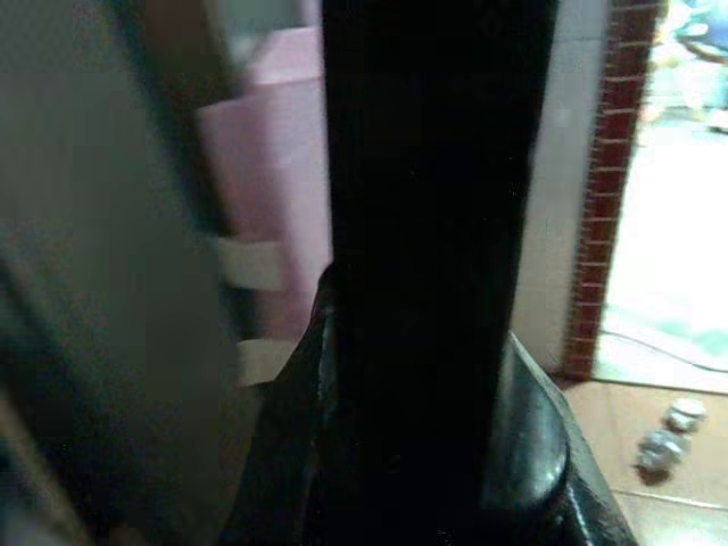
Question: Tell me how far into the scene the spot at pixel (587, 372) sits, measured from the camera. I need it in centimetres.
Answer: ~102.1 centimetres

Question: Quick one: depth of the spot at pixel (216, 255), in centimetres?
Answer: ~23.6 centimetres

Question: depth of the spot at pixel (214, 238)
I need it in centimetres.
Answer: ~23.0 centimetres

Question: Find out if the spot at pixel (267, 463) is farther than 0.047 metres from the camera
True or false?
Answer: true

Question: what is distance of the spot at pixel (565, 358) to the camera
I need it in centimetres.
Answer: ~102.1 centimetres

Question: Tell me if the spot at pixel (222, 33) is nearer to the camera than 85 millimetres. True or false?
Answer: false

